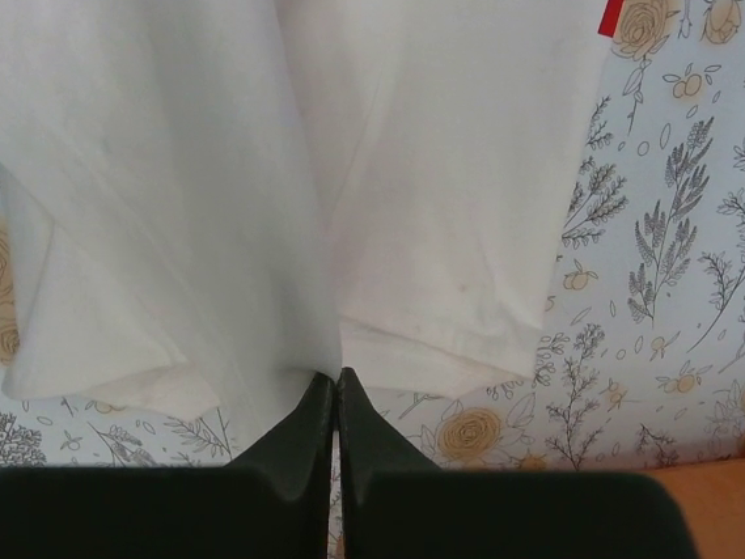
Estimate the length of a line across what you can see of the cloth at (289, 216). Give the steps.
Real size: about 24.6 cm
Opposite edges: (8, 216), (562, 216)
Apparent size = 562 - 8 = 554 px
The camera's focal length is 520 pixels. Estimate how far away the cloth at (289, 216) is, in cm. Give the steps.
Distance from the camera = focal length * real size / apparent size = 520 * 24.6 / 554 = 23.1 cm
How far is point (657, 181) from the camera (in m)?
0.249
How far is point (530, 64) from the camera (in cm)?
21.5
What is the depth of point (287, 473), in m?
0.075
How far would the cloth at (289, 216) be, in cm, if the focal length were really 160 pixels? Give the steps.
Distance from the camera = focal length * real size / apparent size = 160 * 24.6 / 554 = 7.1 cm
